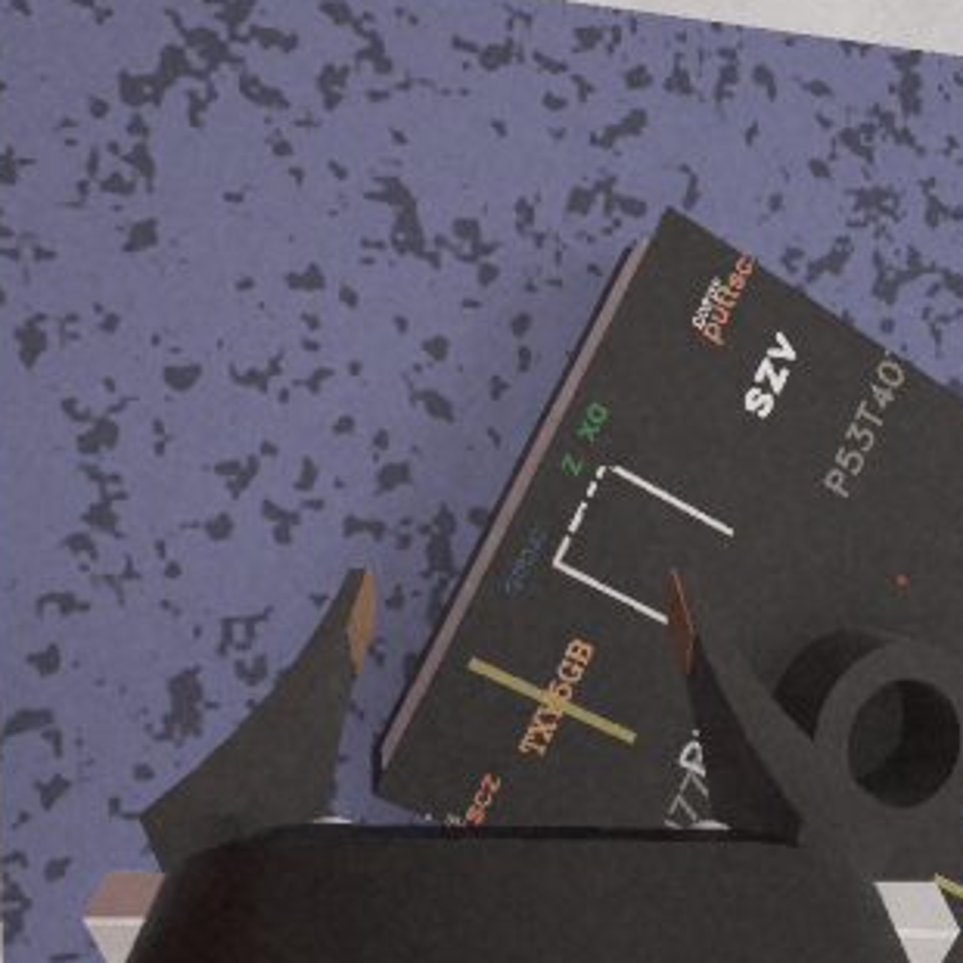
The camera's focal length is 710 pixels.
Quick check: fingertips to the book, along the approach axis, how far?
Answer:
4.9 centimetres.
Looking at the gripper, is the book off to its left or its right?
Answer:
right
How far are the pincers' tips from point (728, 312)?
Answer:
Around 9.6 centimetres, I'd say.
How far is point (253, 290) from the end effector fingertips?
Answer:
Around 11.1 centimetres, I'd say.
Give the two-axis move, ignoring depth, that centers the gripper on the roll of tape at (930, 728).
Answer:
Needs 10.7 centimetres right and 6.2 centimetres down to point at the roll of tape.
